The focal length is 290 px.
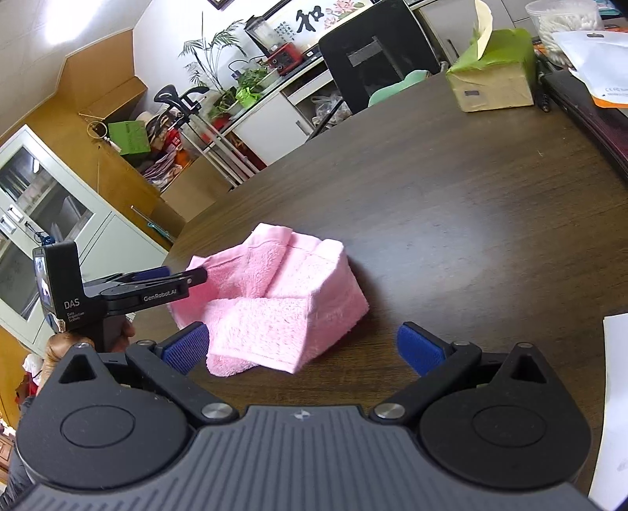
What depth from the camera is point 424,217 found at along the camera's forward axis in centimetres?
23.2

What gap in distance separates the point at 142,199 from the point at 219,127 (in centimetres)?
73.8

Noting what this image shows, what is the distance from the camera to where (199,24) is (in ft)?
4.993

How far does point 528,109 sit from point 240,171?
6.257 feet

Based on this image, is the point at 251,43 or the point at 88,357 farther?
the point at 251,43

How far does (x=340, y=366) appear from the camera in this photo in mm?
199

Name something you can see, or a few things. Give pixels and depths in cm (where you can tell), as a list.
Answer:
- pink towel [283,298]
- green tissue box [494,74]: 20.6 cm
- dark wooden table [451,204]: 21.8 cm

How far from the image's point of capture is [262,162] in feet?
5.810

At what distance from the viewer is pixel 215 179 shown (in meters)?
1.863

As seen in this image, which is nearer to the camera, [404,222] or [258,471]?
[258,471]

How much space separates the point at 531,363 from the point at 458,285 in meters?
0.116

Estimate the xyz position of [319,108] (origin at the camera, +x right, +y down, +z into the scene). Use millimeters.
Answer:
(88, -807, 1454)

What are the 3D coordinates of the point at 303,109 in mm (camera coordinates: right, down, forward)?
(-3, -811, 1477)

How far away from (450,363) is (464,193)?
18.9 centimetres

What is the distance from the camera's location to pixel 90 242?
1.129 meters

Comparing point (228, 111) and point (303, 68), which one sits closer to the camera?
point (303, 68)

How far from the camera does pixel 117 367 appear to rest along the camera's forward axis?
0.243 feet

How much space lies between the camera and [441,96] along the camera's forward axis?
33.6cm
